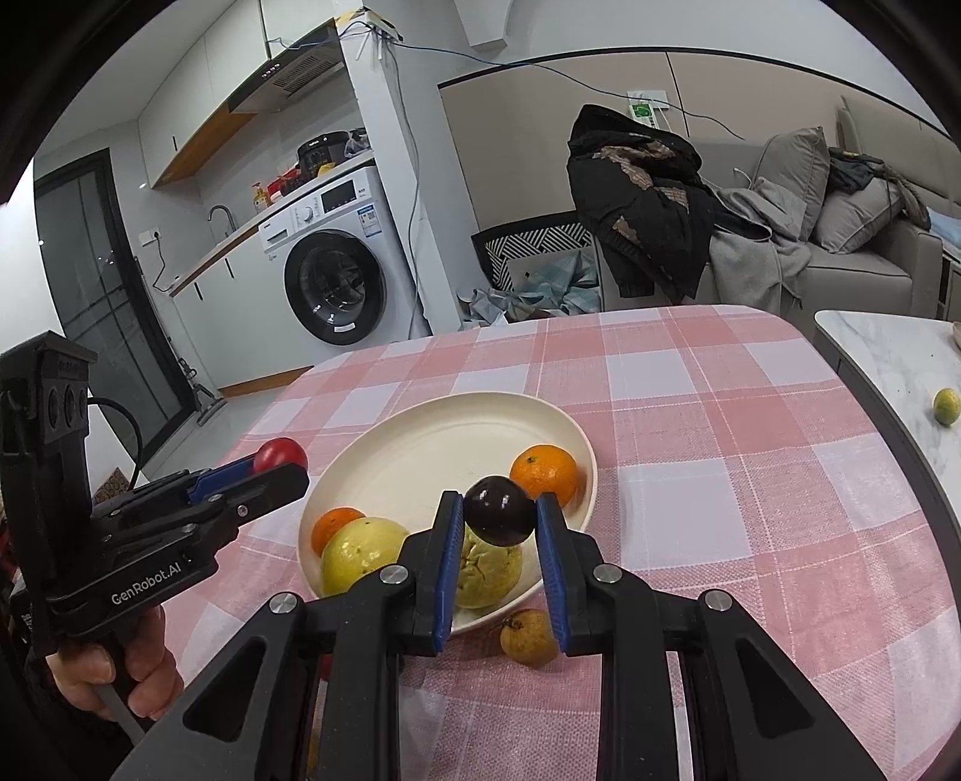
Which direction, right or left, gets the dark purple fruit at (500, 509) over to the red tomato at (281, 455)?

left

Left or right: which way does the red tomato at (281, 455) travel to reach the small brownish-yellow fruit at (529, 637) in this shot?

right

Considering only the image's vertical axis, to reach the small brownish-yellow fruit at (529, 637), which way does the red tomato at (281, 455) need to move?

down

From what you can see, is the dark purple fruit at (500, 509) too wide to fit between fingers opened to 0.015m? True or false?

true

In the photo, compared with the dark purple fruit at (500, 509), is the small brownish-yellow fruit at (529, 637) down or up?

down

